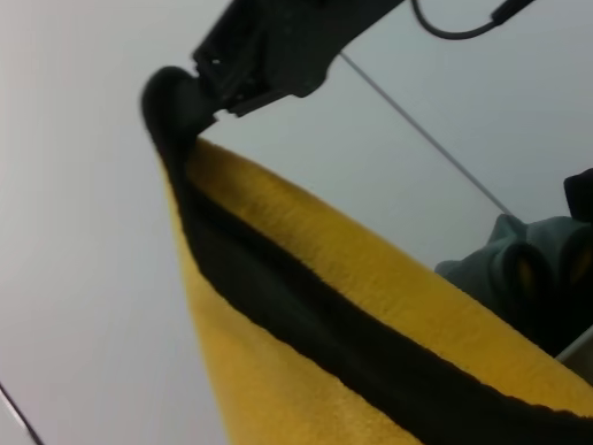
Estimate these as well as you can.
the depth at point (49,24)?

~0.612 m

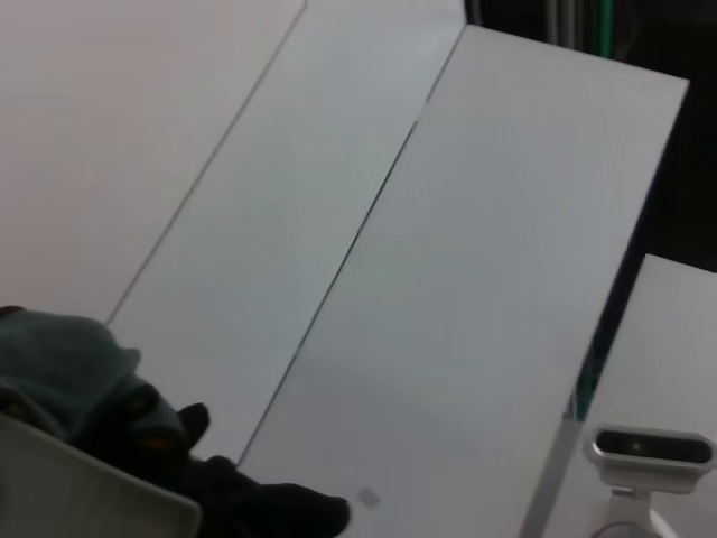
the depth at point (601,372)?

~1.567 m

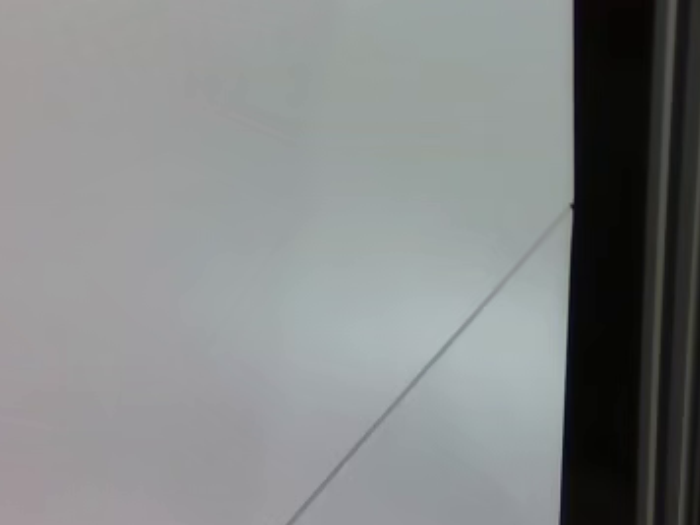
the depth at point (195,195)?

~0.492 m

